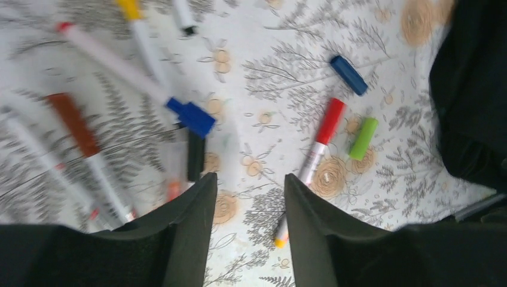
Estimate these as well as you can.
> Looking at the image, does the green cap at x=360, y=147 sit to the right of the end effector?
yep
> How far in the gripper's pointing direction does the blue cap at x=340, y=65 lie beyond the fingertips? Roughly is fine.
about 11 centimetres
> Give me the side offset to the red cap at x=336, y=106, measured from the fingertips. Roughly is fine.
7 centimetres to the right
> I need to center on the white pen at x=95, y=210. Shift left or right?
left
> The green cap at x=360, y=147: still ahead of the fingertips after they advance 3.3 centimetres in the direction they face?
yep
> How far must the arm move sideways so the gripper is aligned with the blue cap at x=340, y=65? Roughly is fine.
7 centimetres to the right
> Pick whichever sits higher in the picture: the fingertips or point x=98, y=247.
the fingertips
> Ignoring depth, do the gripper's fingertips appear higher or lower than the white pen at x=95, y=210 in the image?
higher
